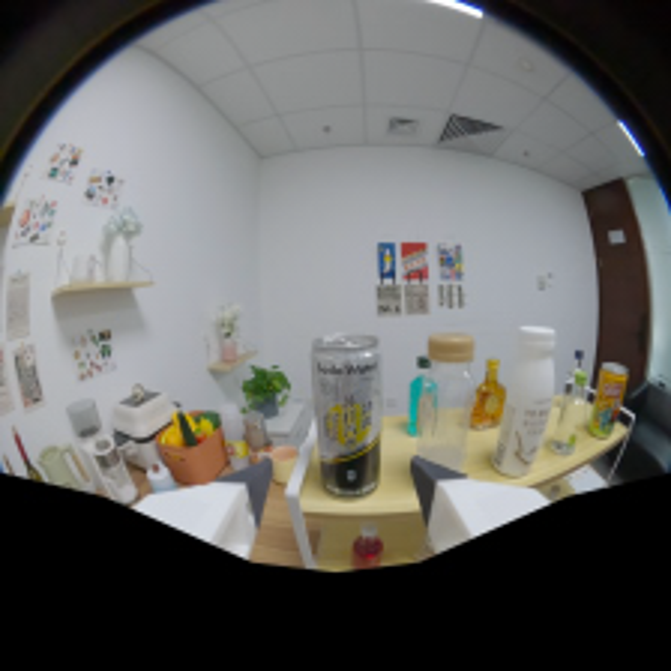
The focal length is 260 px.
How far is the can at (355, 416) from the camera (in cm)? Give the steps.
True span ≈ 5.1 cm
Opposite edges: (316, 416), (381, 416)
Span in pixels = 381 - 316 = 65 px
Depth = focal length × true span / span in pixels = 260 × 5.1 / 65 = 20.4 cm
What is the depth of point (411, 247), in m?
1.870
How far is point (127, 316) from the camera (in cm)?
72.8
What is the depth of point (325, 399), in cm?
19.0
